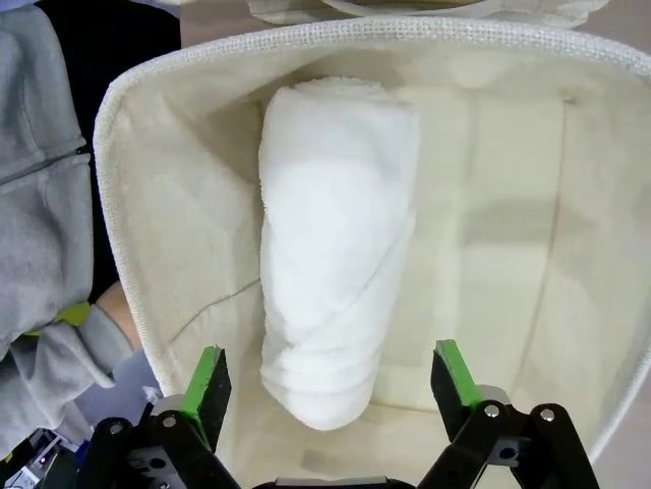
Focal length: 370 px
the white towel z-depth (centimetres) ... 18.6
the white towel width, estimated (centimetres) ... 8.1
